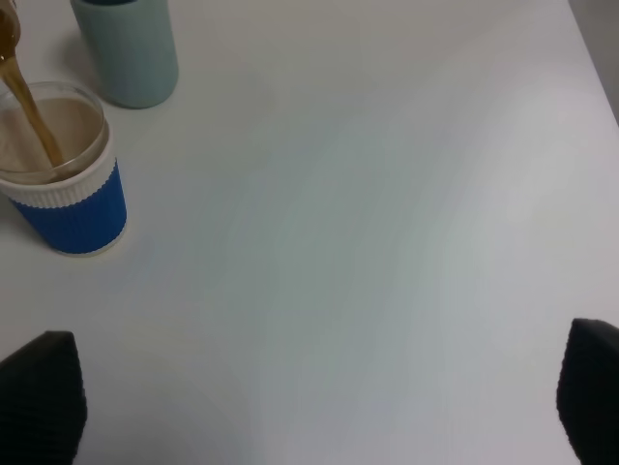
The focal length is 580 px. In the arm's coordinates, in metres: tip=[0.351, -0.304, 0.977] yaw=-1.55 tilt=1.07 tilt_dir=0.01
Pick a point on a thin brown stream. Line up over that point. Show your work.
Thin brown stream: pixel (28, 112)
Spot straight below the gripper: below the picture
Error right in the picture ≈ -0.150 m
Error up in the picture ≈ 0.197 m
Picture right, in the arm's axes = (cos(yaw), sin(yaw)) = (cos(-1.55), sin(-1.55)) = (0.021, -1.000)
Picture up, in the arm's axes = (-sin(yaw), cos(yaw)) = (1.000, 0.021)
Move = error right × picture right + error up × picture up = -0.150 × (0.021, -1.000) + 0.197 × (1.000, 0.021) = (0.194, 0.154) m
Target = tip + move = (0.351, -0.304) + (0.194, 0.154) = (0.545, -0.150) m
Length of the move = √(0.194² + 0.154²) = 0.248 m
Lined up before the move (within 0.02 m)? 0.248 ≥ 0.02, so no
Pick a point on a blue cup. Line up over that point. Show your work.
Blue cup: pixel (72, 209)
Spot straight below the gripper: below the picture
Error right in the picture ≈ -0.135 m
Error up in the picture ≈ 0.173 m
Picture right, in the arm's axes = (cos(yaw), sin(yaw)) = (cos(-1.55), sin(-1.55)) = (0.021, -1.000)
Picture up, in the arm's axes = (-sin(yaw), cos(yaw)) = (1.000, 0.021)
Move = error right × picture right + error up × picture up = -0.135 × (0.021, -1.000) + 0.173 × (1.000, 0.021) = (0.170, 0.139) m
Target = tip + move = (0.351, -0.304) + (0.170, 0.139) = (0.521, -0.165) m
Length of the move = √(0.170² + 0.139²) = 0.220 m
Lined up before the move (within 0.02 m)? 0.220 ≥ 0.02, so no
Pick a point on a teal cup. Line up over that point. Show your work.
Teal cup: pixel (128, 54)
Spot straight below the gripper: below the picture
Error right in the picture ≈ -0.127 m
Error up in the picture ≈ 0.310 m
Picture right, in the arm's axes = (cos(yaw), sin(yaw)) = (cos(-1.55), sin(-1.55)) = (0.021, -1.000)
Picture up, in the arm's axes = (-sin(yaw), cos(yaw)) = (1.000, 0.021)
Move = error right × picture right + error up × picture up = -0.127 × (0.021, -1.000) + 0.310 × (1.000, 0.021) = (0.307, 0.134) m
Target = tip + move = (0.351, -0.304) + (0.307, 0.134) = (0.658, -0.170) m
Length of the move = √(0.307² + 0.134²) = 0.335 m
Lined up before the move (within 0.02 m)? 0.335 ≥ 0.02, so no
